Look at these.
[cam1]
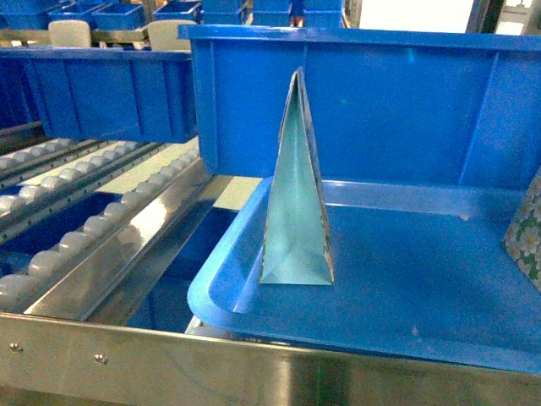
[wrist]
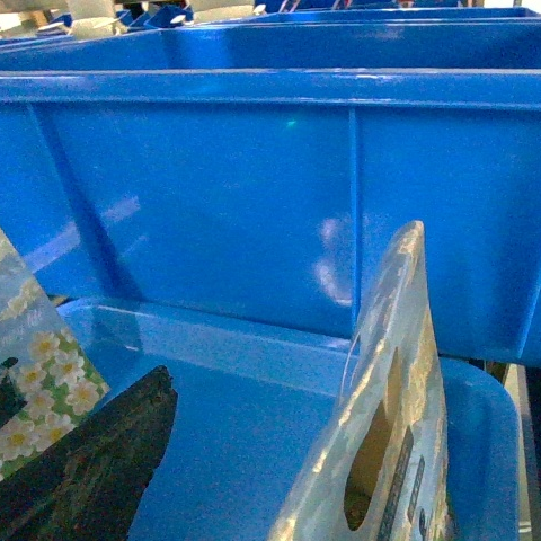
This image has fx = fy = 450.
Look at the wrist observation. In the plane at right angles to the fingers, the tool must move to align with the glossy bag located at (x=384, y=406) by 0.6 cm right and 0.8 cm down.
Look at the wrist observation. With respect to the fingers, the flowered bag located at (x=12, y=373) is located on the left.
